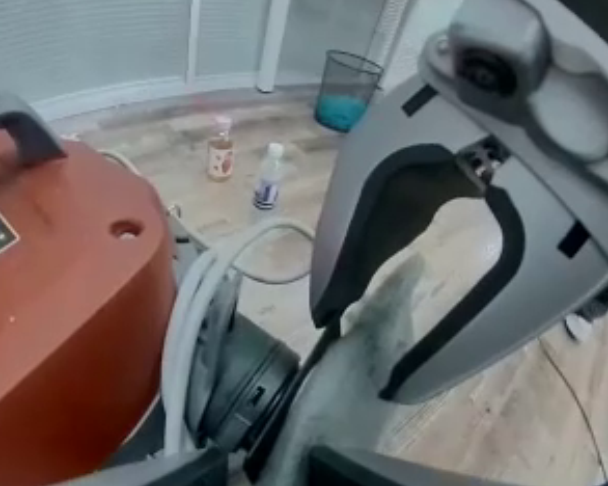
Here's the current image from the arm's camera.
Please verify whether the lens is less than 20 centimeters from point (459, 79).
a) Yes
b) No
a
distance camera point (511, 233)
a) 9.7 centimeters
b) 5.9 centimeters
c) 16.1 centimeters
a
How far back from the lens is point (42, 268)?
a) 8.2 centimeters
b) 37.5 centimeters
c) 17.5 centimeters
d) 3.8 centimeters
a
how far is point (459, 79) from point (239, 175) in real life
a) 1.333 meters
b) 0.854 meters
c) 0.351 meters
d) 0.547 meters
b
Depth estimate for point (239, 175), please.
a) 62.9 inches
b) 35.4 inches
b
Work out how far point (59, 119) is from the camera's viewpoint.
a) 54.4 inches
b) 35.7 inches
b
